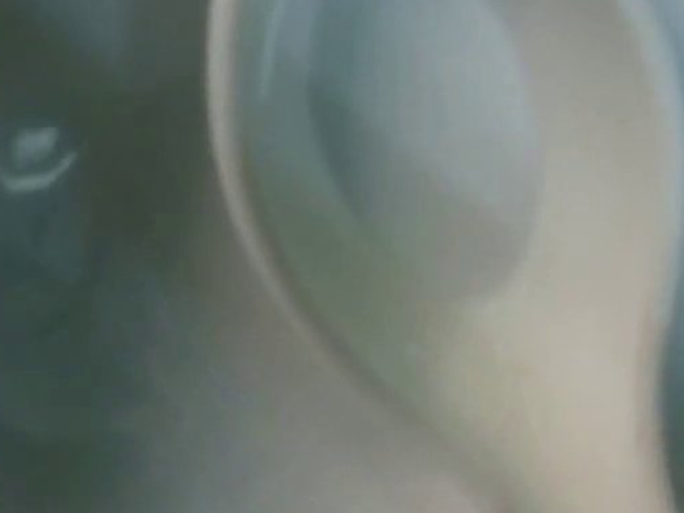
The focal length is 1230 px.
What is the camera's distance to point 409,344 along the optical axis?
0.15 m

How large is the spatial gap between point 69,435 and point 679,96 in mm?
78

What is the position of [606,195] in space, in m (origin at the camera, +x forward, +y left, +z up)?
(0.142, -0.029, 0.007)

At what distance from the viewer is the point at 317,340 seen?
146 millimetres

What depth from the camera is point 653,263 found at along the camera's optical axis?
0.14 m

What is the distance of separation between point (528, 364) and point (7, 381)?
62 millimetres

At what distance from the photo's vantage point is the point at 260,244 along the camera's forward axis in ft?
0.46

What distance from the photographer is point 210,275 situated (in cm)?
14.2

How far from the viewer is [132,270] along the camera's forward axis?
139 millimetres

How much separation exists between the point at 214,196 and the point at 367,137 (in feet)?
0.06

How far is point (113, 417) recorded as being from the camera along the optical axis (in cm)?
14.5

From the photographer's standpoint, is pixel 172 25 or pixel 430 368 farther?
pixel 430 368

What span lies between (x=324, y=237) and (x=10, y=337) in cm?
3.7

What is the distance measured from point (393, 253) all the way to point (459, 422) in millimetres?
24

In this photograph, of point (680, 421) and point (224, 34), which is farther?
point (680, 421)

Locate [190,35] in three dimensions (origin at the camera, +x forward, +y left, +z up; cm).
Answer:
(12.5, 1.5, 2.2)

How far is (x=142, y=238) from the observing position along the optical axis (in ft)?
0.45

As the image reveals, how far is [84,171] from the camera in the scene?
13.0 centimetres

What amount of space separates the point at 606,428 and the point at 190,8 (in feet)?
0.23

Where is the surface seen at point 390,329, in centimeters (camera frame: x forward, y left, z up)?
(14.7, -0.6, -0.9)
